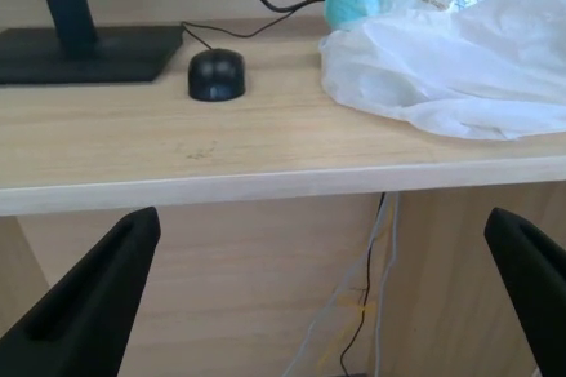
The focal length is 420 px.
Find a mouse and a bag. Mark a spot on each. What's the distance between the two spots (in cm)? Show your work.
Mouse: at (215, 66), depth ≈ 36.3 cm
Bag: at (508, 69), depth ≈ 28.2 cm
Difference in the image plane ≈ 21.9 cm
Depth difference = 36.3 - 28.2 = 8.1 cm
Distance = √(difference in the image plane² + depth difference²) = √(21.9² + 8.1²) = 23.3 cm
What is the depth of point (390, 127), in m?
0.32
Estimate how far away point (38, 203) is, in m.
0.27
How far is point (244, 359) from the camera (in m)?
1.13
